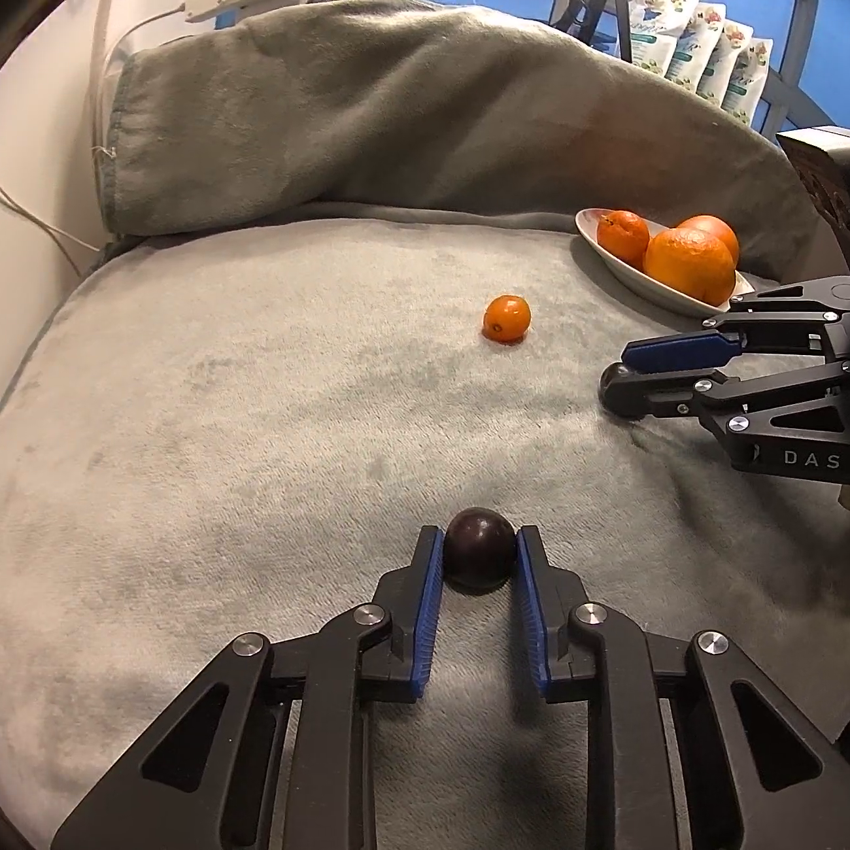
**Question:** will need to grip the small tangerine at (506, 319), how wide is it
In millimeters, please.
**Answer:** Something like 24mm.

**Question:** From the camera's point of view, is the dark plum at (480, 548) or the small tangerine at (506, 319) farther away?
**Answer:** The more distant is the small tangerine.

**Question:** Which is further off, the floral plate at (626, 275) or the blanket-covered cushion at (227, 425)?
**Answer:** That would be the floral plate.

**Question:** What's the camera's distance to the grey pillow at (357, 118) (millimeters)?
**Answer:** About 221mm.

